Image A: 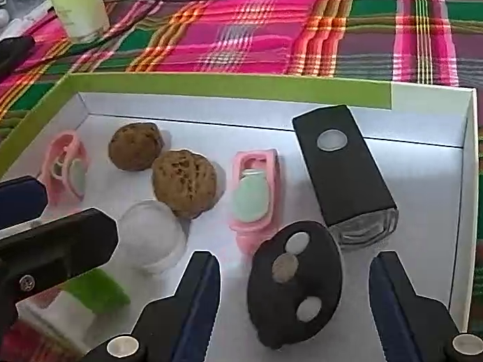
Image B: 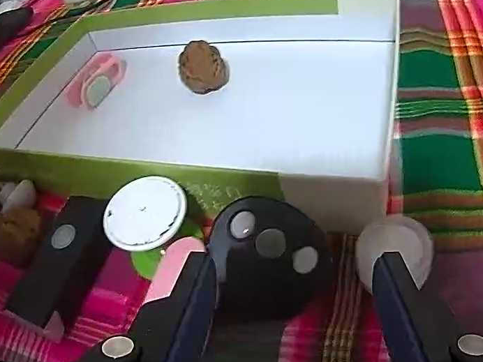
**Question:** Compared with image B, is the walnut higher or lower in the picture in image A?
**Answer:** lower

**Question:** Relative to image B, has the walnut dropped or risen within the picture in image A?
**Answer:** dropped

